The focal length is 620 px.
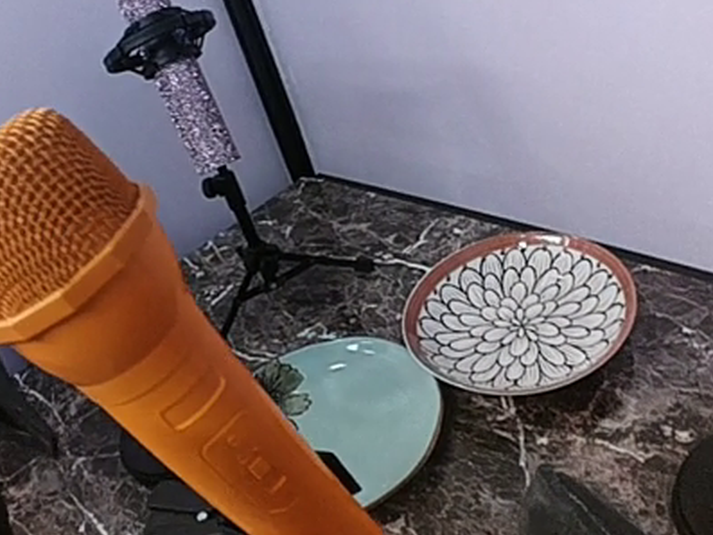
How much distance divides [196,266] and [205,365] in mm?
686

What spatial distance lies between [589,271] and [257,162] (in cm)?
55.6

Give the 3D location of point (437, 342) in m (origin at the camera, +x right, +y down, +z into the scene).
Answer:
(0.072, 0.066, 0.542)

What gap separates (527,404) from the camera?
1.570ft

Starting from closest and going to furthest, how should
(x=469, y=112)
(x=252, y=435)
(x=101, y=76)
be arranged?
(x=252, y=435) → (x=469, y=112) → (x=101, y=76)

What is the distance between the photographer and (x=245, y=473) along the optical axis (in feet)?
0.499

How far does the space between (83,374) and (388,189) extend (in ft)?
2.479

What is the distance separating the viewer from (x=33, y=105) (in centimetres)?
67.6

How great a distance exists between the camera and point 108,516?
1.575 ft

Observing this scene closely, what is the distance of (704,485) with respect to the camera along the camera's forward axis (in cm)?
35.3

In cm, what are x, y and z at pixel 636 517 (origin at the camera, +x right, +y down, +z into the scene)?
(19.3, 17.0, 36.9)

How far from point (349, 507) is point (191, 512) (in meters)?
0.059

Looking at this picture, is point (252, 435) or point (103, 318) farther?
point (252, 435)

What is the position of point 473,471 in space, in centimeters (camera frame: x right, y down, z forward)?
(9.0, 15.2, 44.2)

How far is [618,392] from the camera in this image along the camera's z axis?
1.504 feet

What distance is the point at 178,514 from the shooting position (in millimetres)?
204

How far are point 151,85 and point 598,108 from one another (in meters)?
0.570

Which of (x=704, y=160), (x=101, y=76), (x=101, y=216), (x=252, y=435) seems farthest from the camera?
(x=101, y=76)

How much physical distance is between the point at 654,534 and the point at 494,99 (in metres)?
0.446

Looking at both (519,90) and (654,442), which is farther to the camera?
(519,90)

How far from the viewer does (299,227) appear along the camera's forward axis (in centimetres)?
81.2

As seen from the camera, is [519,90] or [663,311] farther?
[519,90]

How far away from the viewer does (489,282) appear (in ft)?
1.942
